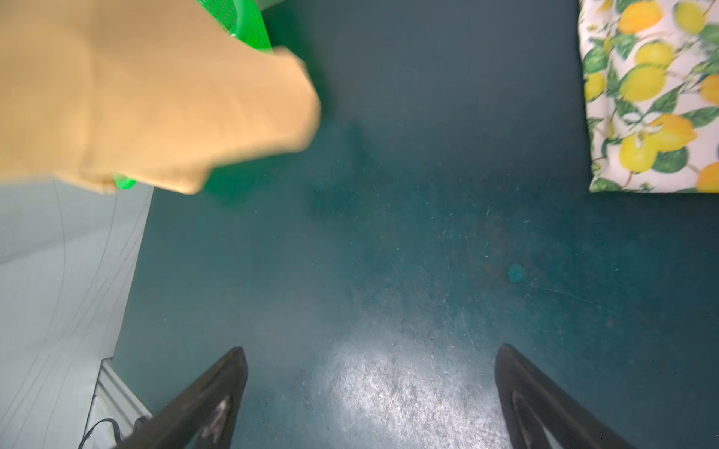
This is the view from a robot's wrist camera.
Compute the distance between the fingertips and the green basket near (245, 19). 41.0 cm
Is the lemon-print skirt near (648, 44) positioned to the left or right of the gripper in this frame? Right
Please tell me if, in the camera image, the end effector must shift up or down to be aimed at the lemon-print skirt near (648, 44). Up
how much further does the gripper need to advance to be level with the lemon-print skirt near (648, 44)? 14.3 cm
